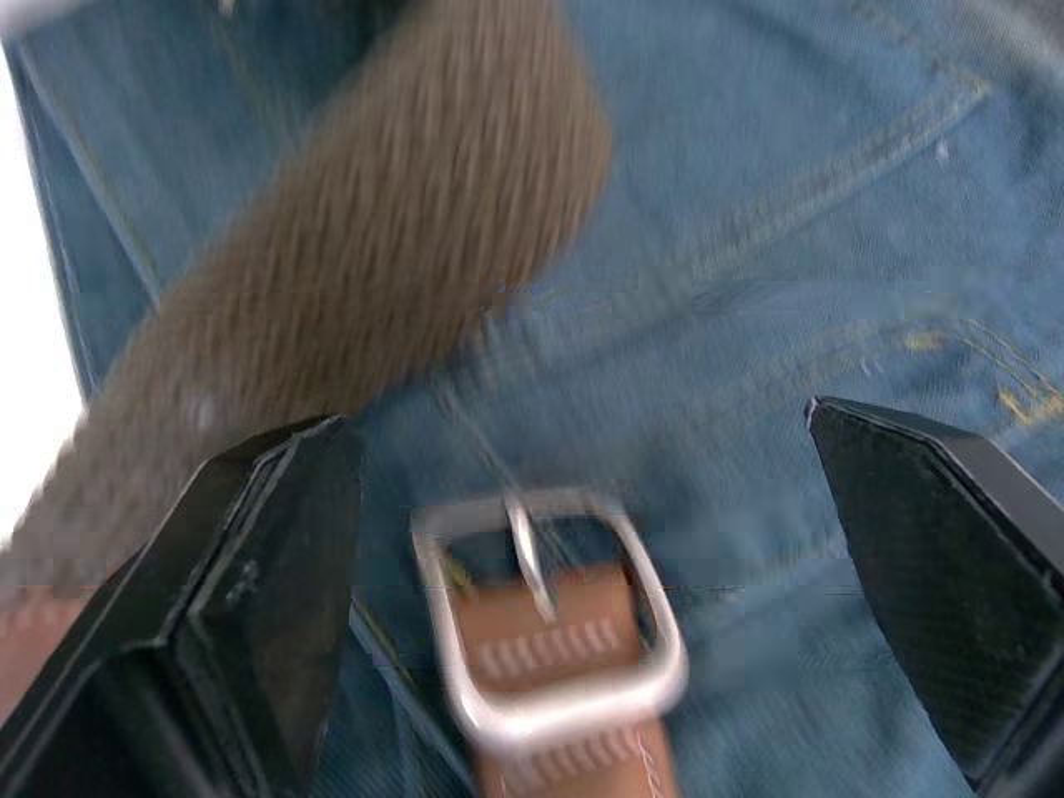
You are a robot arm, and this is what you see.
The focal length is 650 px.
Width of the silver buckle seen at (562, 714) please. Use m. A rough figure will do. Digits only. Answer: 0.04
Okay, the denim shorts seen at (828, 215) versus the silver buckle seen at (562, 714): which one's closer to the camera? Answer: silver buckle
